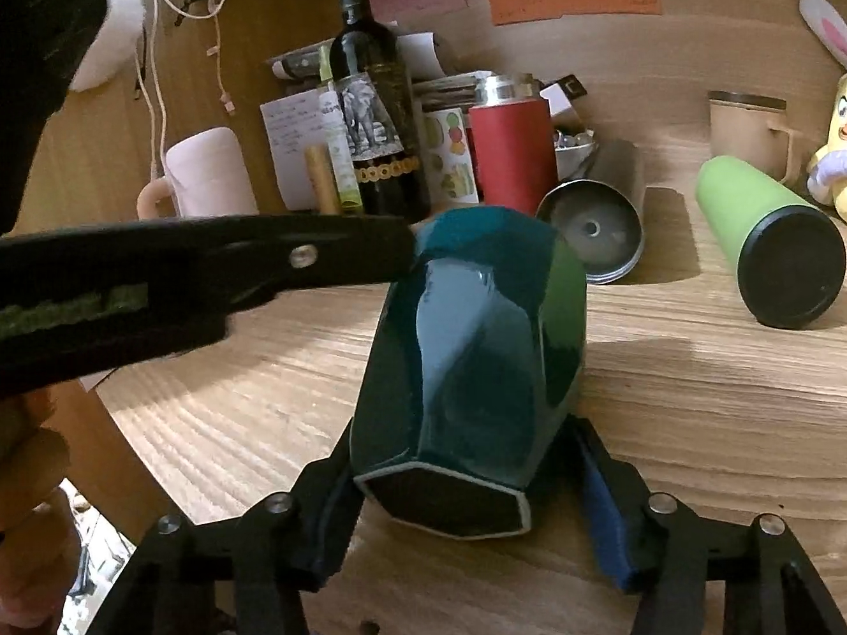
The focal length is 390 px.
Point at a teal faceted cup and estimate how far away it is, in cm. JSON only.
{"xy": [474, 365], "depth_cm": 8.7}
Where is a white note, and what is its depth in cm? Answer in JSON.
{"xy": [289, 145], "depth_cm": 41.3}
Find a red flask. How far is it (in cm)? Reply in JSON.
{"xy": [512, 148], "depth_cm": 25.7}
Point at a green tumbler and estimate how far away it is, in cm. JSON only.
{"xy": [768, 238], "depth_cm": 13.8}
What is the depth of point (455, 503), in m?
0.087
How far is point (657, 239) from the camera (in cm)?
27.0
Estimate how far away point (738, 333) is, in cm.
16.2
